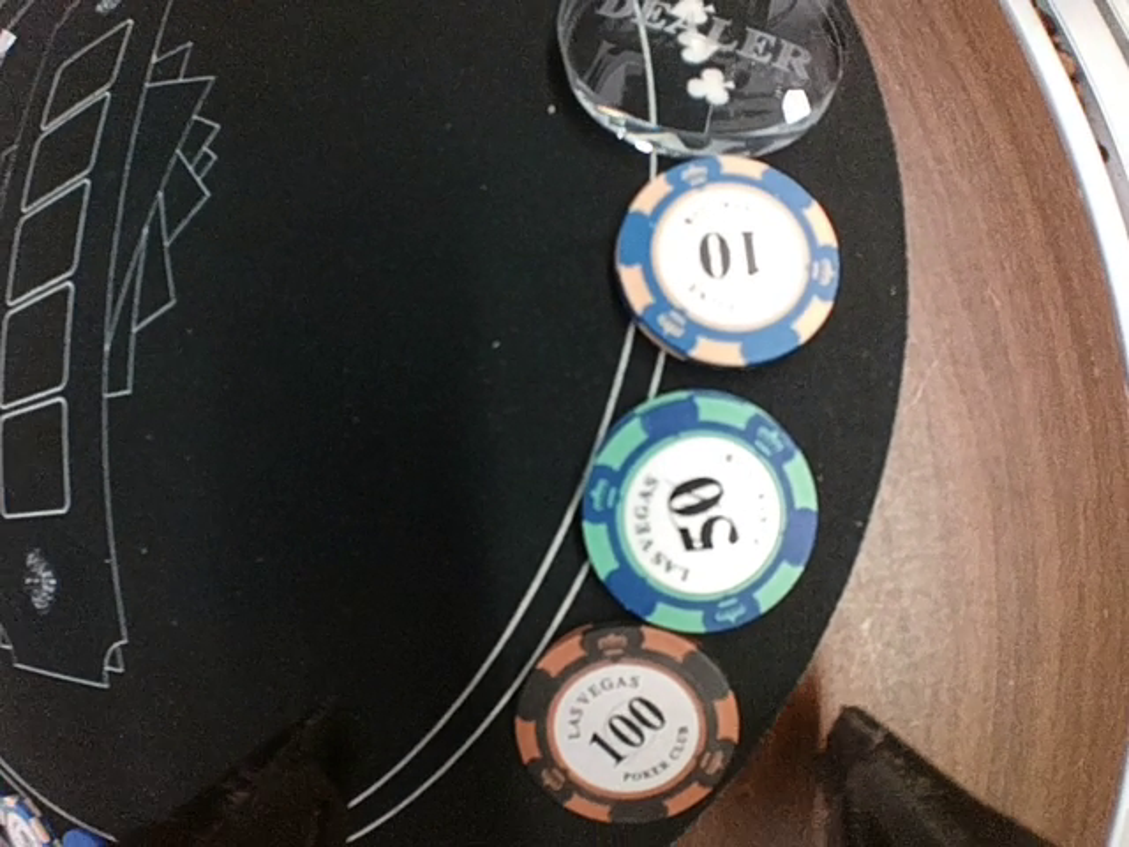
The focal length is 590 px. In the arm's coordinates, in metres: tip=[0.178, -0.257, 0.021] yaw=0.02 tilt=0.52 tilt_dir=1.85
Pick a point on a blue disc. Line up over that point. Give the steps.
Blue disc: pixel (699, 494)
Going straight down, the gripper lands at: (590, 739)
Gap right in the picture ≈ 0.019 m
Gap up in the picture ≈ 0.045 m
Picture right, in the arm's axes = (cos(yaw), sin(yaw)) = (cos(0.02), sin(0.02)) = (1.000, 0.020)
Picture up, in the arm's axes = (-sin(yaw), cos(yaw)) = (-0.020, 1.000)
Move = gap right · picture right + gap up · picture up = 0.019 · (1.000, 0.020) + 0.045 · (-0.020, 1.000) = (0.018, 0.045) m
Goal = tip + move = (0.178, -0.257) + (0.018, 0.045) = (0.196, -0.212) m
Length of the move = √(0.018² + 0.045²) = 0.048 m
Lined up before the move (within 0.02 m)? 0.048 ≥ 0.02, so no
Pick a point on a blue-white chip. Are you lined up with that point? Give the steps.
Blue-white chip: pixel (727, 254)
Going straight down, the gripper lands at: (590, 739)
Gap right in the picture ≈ 0.025 m
Gap up in the picture ≈ 0.087 m
Picture right, in the arm's axes = (cos(yaw), sin(yaw)) = (cos(0.02), sin(0.02)) = (1.000, 0.020)
Picture up, in the arm's axes = (-sin(yaw), cos(yaw)) = (-0.020, 1.000)
Move = gap right · picture right + gap up · picture up = 0.025 · (1.000, 0.020) + 0.087 · (-0.020, 1.000) = (0.023, 0.087) m
Goal = tip + move = (0.178, -0.257) + (0.023, 0.087) = (0.201, -0.170) m
Length of the move = √(0.023² + 0.087²) = 0.090 m
Lined up (within 0.02 m)? 0.090 ≥ 0.02, so no
